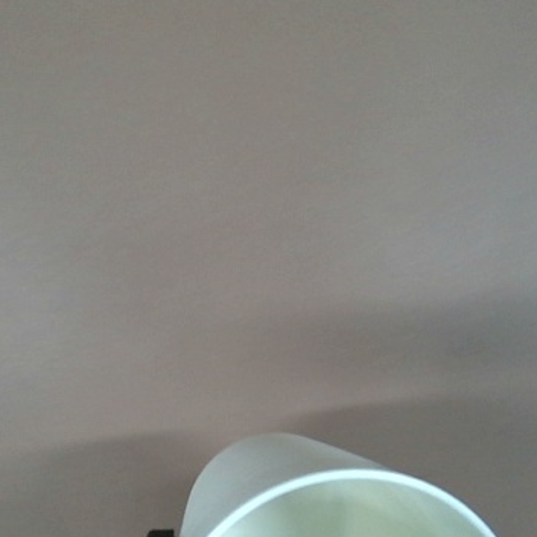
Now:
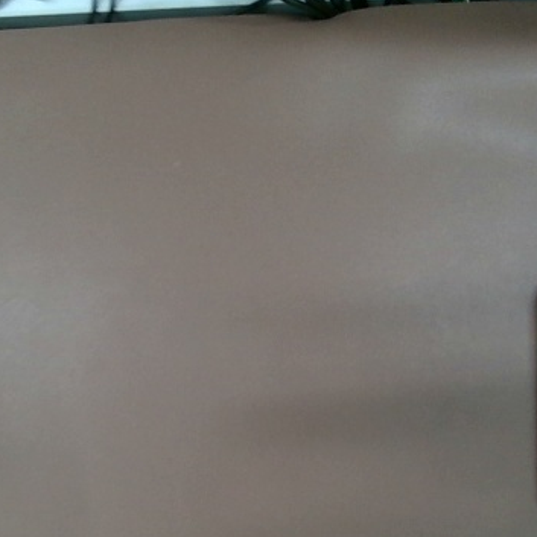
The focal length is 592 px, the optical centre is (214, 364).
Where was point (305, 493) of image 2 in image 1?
[196, 402]
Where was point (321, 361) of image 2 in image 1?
[216, 141]
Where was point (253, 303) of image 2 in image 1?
[77, 30]
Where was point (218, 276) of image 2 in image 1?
out of view
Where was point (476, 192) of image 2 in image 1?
out of view
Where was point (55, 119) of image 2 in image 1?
out of view
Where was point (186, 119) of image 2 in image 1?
out of view
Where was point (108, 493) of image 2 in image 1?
out of view
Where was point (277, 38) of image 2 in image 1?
out of view
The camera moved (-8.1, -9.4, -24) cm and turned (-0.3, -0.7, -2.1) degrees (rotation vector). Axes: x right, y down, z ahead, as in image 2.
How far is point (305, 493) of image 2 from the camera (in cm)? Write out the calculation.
Match in image 1: (196, 402)
Lens distortion: small
Without the rotation = (196, 402) rotated by (0.3, 0.7, 2.1) degrees = (202, 398)
Shift in x = 202 - 305 = -103 px
Pixels from centre = 202 - 214 = -12 px
Depth = (focal length · move right - pixels from centre · move ahead) / shift = (592 · (-8.1) - (-12) · (-24)) / (-103) = (-4795.2 - 288) / (-103) = -5083.2 / (-103) = 49.4 cm
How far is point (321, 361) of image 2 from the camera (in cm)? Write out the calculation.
Match in image 1: (216, 141)
Lens distortion: small
Without the rotation = (216, 141) rotated by (0.3, 0.7, 2.1) degrees = (231, 138)
Shift in y = 138 - 361 = -223 px
Pixels from centre = 138 - 364 = -226 px
Depth = (focal length · move down - pixels from centre · move ahead) / shift = (592 · (-9.4) - (-226) · (-24)) / (-223) = (-5564.8 - 5424) / (-223) = -10988.8 / (-223) = 49.3 cm
